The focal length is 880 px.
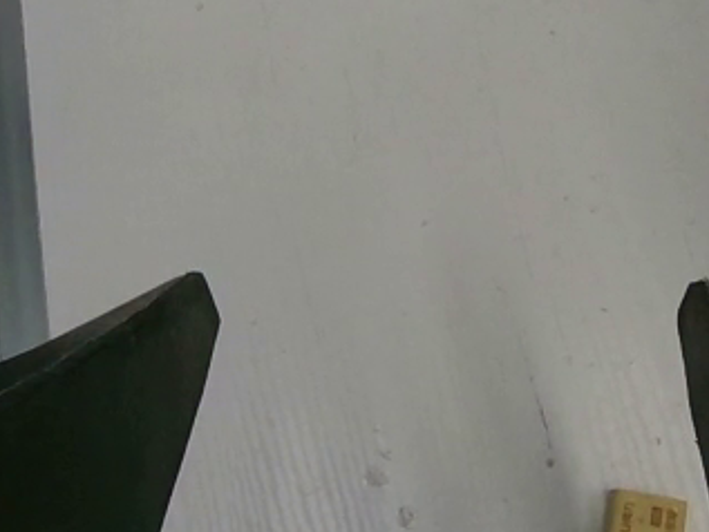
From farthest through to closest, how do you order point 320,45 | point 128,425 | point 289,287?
point 320,45, point 289,287, point 128,425

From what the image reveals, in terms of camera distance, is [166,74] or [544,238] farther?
[166,74]

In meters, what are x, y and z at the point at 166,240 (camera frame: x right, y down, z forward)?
(-0.065, -0.009, 0.319)

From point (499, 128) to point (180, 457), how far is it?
19.7 centimetres

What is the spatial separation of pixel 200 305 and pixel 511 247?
0.16 meters

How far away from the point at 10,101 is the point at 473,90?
18.2 cm

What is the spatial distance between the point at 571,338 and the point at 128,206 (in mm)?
163

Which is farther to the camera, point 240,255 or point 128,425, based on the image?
point 240,255

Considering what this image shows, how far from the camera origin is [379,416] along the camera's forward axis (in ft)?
0.95

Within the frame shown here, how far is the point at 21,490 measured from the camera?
0.10m

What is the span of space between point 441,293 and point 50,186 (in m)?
0.15

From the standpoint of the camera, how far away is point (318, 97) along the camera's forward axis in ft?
1.06

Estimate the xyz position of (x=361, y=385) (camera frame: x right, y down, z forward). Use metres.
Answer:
(0.003, 0.039, 0.293)

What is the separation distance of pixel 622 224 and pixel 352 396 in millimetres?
107

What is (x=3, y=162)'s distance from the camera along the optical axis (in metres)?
0.35

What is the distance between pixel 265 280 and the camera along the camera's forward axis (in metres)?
0.31

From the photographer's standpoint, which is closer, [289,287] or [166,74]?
[289,287]

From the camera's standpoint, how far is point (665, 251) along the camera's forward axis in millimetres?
285

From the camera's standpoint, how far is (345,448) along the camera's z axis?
0.946 feet

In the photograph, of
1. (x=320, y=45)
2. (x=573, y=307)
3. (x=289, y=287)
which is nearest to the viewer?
(x=573, y=307)

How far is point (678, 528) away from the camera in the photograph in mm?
252

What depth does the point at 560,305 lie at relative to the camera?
0.940ft

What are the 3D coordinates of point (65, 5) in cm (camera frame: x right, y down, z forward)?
(-11.2, -10.2, 35.3)
